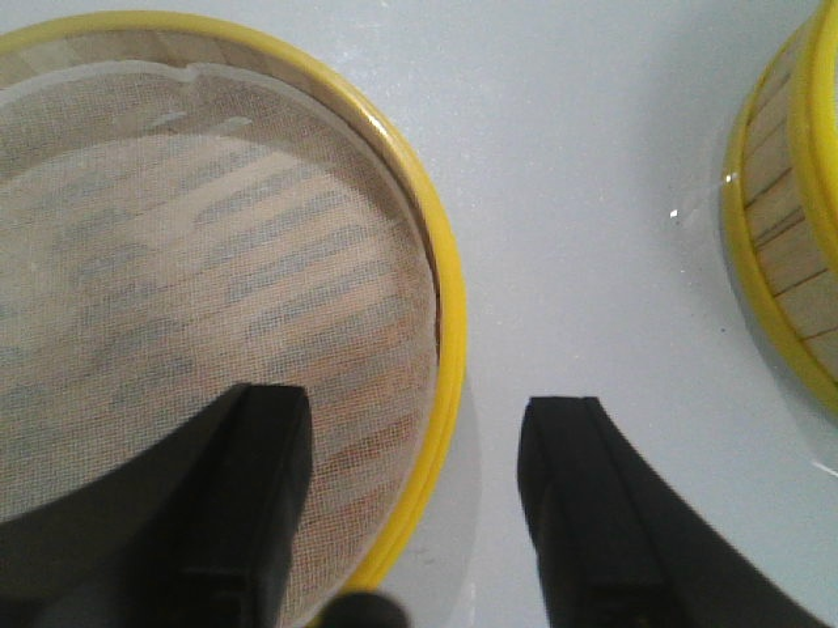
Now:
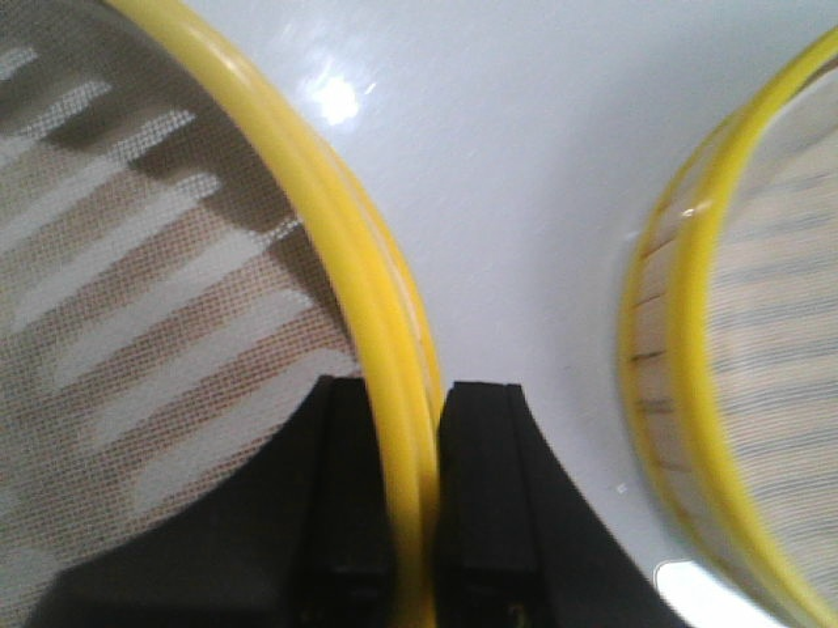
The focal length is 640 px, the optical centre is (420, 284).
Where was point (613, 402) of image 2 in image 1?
[719, 263]
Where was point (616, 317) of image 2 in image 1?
[721, 189]
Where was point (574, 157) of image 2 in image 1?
[682, 52]
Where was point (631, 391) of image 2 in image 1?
[741, 243]
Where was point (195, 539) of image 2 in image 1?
on the gripper
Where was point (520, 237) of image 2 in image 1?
[632, 117]
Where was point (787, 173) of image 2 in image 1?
out of view
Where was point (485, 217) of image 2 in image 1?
[600, 99]
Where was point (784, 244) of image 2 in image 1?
out of view
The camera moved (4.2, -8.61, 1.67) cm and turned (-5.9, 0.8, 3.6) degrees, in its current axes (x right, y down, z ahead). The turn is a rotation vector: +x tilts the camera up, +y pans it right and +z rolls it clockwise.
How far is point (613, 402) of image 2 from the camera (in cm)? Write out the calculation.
Match in image 1: (719, 263)
Lens distortion: small
Without the rotation = (719, 263) rotated by (5.9, -0.8, -3.6) degrees = (707, 178)
Shift in y = 178 − 402 = -224 px
Pixels from centre = 178 − 284 = -106 px
Depth = (focal length × move down − pixels from centre × move ahead) ÷ shift = (640 × (-8.61) − (-106) × 1.67) ÷ (-224) = (-5510.4 − (-177.02)) ÷ (-224) = -5333.38 ÷ (-224) = 23.8 cm
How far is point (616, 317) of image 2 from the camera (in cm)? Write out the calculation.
Match in image 1: (721, 189)
Lens distortion: small
Without the rotation = (721, 189) rotated by (5.9, -0.8, -3.6) degrees = (708, 102)
Shift in y = 102 − 317 = -215 px
Pixels from centre = 102 − 284 = -182 px
Depth = (focal length × move down − pixels from centre × move ahead) ÷ shift = (640 × (-8.61) − (-182) × 1.67) ÷ (-215) = (-5510.4 − (-303.94)) ÷ (-215) = -5206.46 ÷ (-215) = 24.2 cm
